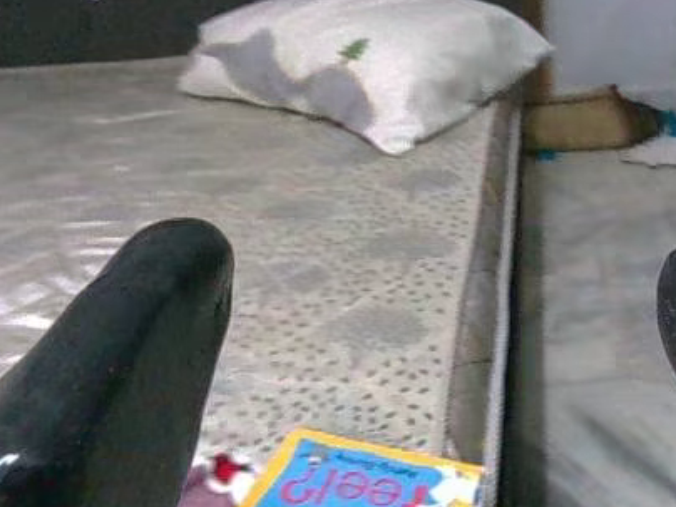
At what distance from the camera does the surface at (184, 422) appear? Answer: about 9 cm
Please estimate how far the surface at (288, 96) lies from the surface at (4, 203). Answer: about 47 cm
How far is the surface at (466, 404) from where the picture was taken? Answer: about 61 cm
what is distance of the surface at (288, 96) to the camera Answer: about 118 cm
